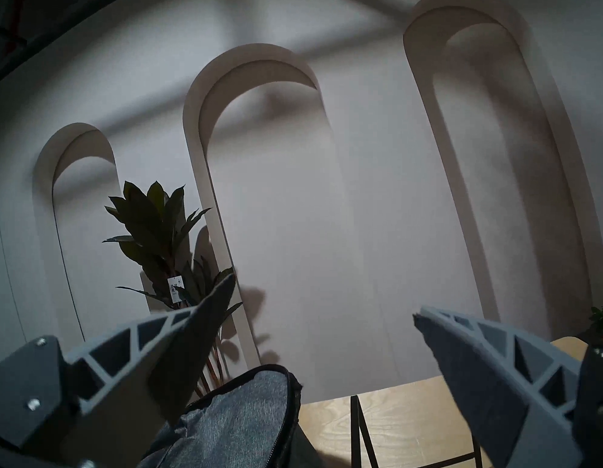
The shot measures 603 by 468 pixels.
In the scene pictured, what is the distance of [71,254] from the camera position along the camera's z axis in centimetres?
197.2

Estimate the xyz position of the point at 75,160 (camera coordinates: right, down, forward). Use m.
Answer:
(-1.629, -0.517, 1.954)

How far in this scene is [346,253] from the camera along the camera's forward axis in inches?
66.69

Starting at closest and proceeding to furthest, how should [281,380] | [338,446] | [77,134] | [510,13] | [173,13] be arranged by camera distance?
1. [281,380]
2. [338,446]
3. [510,13]
4. [173,13]
5. [77,134]

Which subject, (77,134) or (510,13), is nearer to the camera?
(510,13)

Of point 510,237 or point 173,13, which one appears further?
point 173,13

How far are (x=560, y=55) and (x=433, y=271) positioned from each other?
144.9 cm

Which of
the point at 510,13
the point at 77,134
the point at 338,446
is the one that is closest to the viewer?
the point at 338,446

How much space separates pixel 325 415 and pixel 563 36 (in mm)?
2222

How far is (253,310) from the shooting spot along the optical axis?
1.796 metres

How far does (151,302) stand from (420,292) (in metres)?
1.502

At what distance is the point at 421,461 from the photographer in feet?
1.049

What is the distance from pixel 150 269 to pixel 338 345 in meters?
1.105

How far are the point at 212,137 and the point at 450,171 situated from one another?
4.735 ft

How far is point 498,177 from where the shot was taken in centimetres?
154.6

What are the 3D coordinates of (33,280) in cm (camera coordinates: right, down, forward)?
(-186.7, 33.3, 182.1)

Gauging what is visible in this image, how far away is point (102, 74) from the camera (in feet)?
5.651

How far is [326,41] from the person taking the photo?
149.8 cm

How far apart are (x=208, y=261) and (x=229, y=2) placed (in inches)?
60.25

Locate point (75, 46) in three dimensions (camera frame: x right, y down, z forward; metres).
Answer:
(-1.638, -1.323, 1.769)

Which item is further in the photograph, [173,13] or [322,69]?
[173,13]

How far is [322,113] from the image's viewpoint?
5.558 feet

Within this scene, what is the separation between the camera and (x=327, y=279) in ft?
5.632
